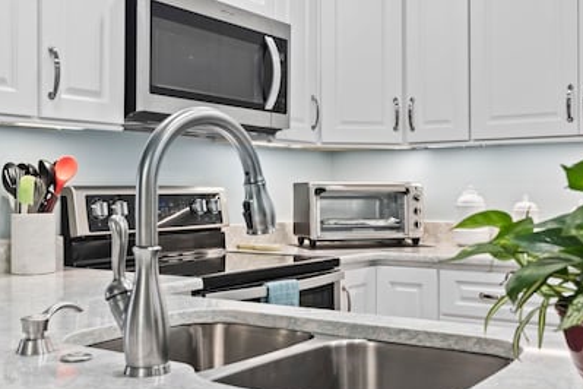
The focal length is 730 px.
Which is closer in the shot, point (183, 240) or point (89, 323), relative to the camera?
point (89, 323)

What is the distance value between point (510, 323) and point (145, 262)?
2233 mm

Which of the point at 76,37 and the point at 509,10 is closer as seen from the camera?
the point at 76,37

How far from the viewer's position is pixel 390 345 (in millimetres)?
1388

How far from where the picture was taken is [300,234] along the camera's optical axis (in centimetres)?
343

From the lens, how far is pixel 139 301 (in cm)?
103

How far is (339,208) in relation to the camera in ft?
11.2

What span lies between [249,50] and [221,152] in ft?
1.91

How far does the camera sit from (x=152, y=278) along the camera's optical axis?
104 cm

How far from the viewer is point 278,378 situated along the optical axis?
52.6 inches

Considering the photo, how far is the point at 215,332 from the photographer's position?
1.64 meters

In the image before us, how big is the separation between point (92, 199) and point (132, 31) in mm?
609

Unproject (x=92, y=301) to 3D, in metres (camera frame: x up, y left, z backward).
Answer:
(-0.25, 0.46, -1.73)

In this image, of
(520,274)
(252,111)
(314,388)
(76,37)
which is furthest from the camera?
(252,111)

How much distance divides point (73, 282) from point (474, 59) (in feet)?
6.77

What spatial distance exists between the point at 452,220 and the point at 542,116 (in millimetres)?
822

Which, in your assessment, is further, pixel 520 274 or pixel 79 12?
pixel 79 12

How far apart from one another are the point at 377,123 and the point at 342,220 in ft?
1.66

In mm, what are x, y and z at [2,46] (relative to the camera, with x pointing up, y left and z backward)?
(425, 824, -2137)

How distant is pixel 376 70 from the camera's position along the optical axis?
3492 millimetres

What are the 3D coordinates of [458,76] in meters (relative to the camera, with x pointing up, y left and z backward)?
(0.55, -0.78, -3.35)

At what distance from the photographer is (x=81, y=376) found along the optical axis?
104cm

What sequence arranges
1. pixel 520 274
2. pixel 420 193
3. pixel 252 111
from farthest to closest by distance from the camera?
pixel 420 193
pixel 252 111
pixel 520 274
